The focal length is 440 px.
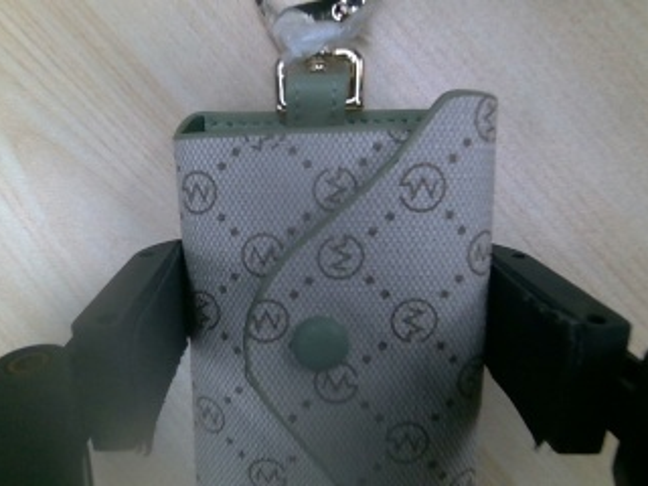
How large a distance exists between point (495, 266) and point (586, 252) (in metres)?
0.04

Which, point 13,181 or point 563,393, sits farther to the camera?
point 13,181

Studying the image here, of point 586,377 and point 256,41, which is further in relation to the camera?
point 256,41

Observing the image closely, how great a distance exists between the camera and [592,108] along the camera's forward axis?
100 millimetres

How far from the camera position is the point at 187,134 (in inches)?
3.44

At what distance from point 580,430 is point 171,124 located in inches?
3.99

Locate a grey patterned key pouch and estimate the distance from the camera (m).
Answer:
(335, 233), 0.079 m

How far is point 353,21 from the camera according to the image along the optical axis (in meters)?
0.09

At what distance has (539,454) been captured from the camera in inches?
4.53

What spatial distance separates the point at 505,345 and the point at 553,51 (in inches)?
2.53

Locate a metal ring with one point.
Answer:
[318, 31]

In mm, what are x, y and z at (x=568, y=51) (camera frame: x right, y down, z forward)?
(52, -41, 98)

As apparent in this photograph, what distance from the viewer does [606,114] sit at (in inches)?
3.94

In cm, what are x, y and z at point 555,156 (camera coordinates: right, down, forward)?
(5.1, -1.9, 10.2)

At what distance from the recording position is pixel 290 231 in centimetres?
8.4

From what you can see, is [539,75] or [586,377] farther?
[539,75]

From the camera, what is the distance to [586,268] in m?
0.11

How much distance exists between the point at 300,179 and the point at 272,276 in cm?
1.9

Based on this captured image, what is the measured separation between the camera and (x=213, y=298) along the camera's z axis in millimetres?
90
